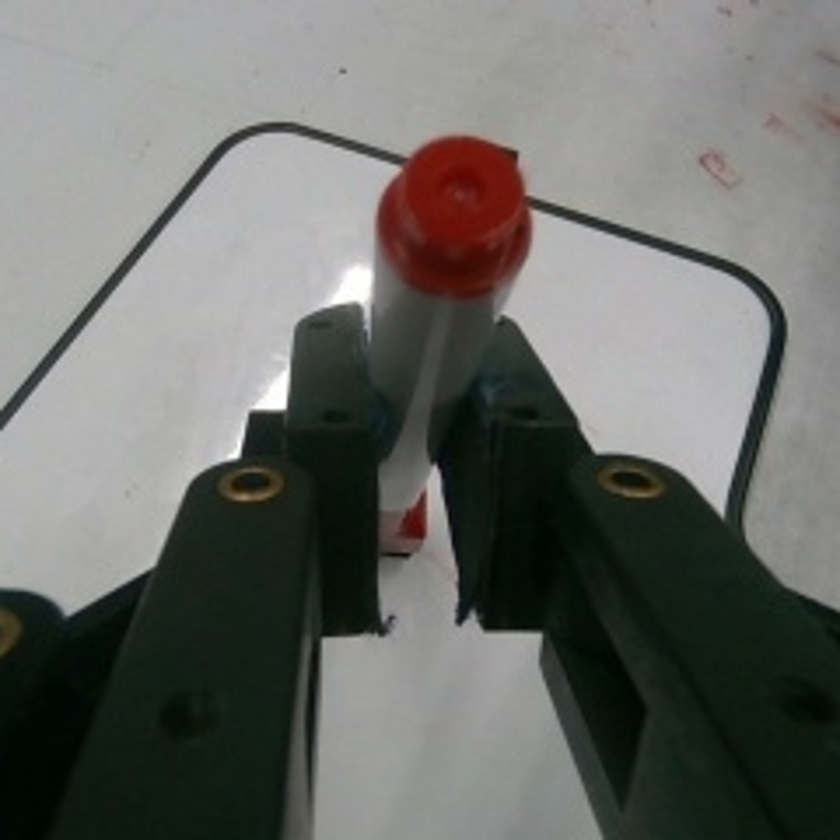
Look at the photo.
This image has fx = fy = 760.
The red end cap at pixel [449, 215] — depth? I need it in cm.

6.7

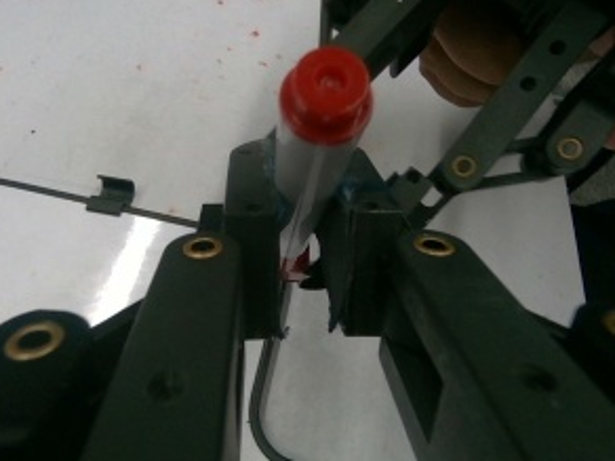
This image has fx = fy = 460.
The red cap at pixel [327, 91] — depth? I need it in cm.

6.6

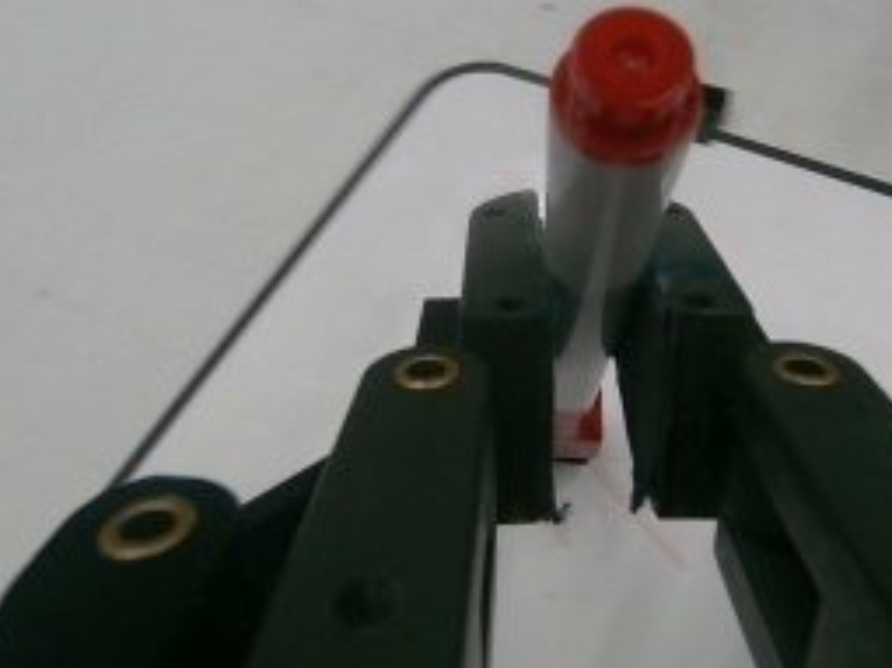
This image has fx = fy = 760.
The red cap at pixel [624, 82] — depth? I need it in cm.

6.7

